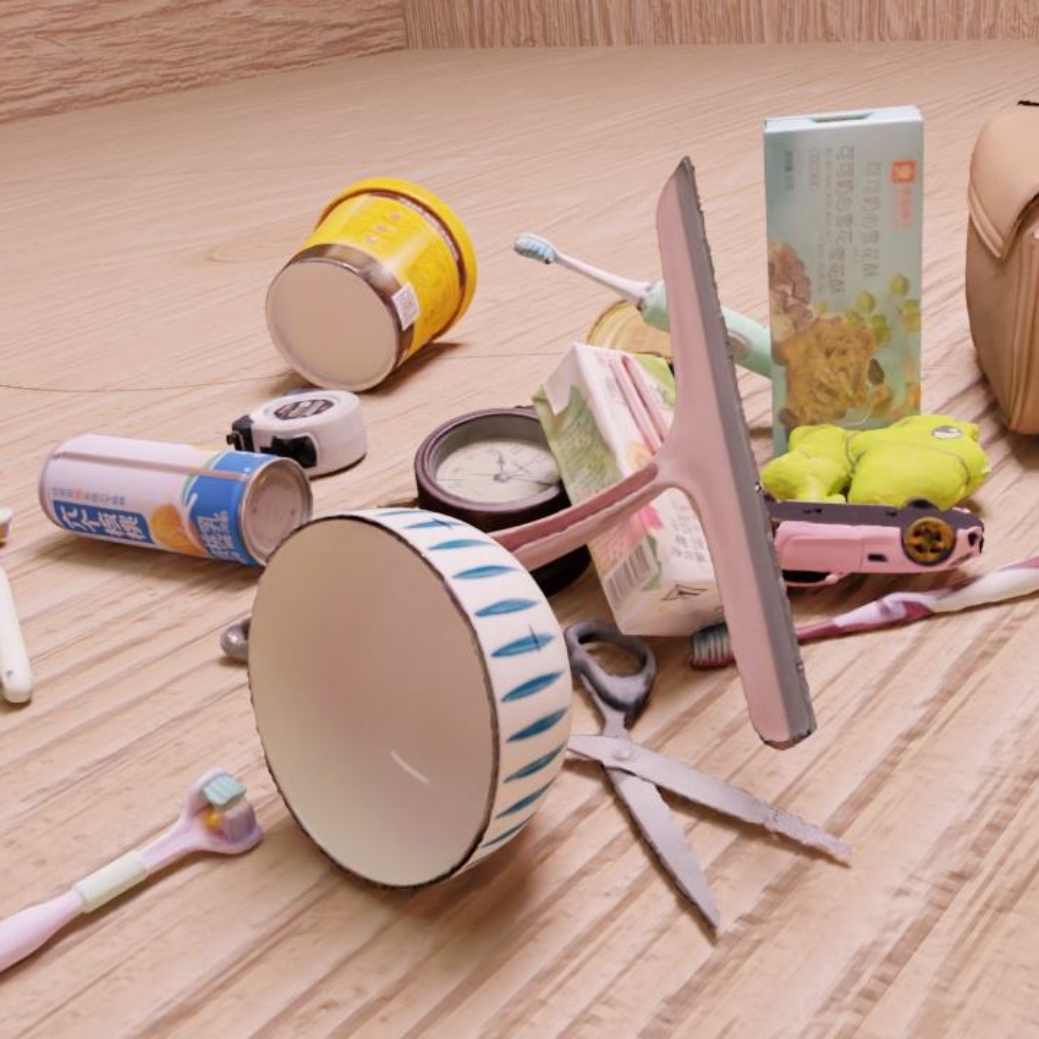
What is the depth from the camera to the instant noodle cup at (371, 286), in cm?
87.9
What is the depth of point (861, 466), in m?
0.61
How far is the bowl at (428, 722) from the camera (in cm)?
42.1
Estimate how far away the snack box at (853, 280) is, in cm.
66.2
